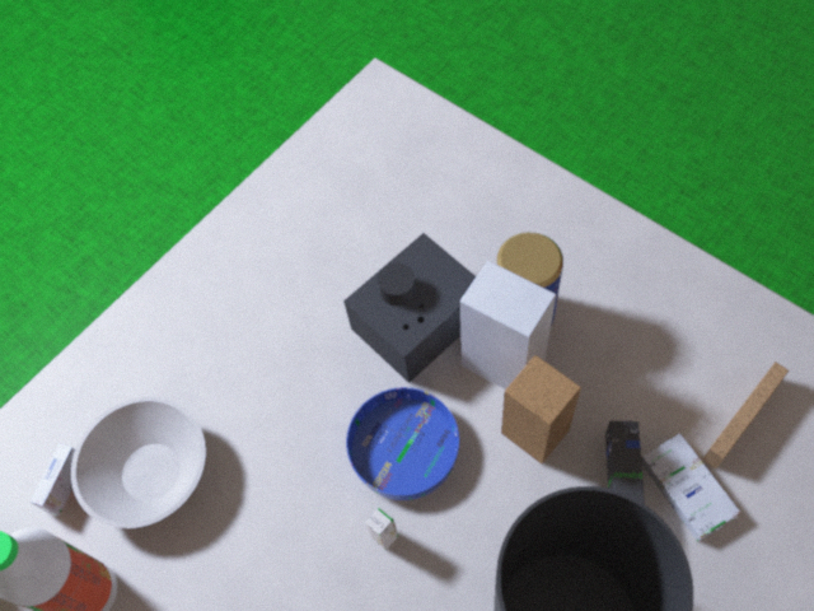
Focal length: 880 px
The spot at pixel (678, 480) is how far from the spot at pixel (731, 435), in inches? 2.7 inches
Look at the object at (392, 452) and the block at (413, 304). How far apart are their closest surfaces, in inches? 0.6 inches
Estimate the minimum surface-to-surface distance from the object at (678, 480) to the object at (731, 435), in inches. 0.3 inches
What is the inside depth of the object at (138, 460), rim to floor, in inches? 1.5 inches
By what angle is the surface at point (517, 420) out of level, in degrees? 90°
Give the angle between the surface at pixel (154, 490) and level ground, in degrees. 1°
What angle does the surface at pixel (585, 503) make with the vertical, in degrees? 0°
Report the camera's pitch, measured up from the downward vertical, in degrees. 28°
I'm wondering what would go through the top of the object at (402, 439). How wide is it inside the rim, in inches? 4.4 inches
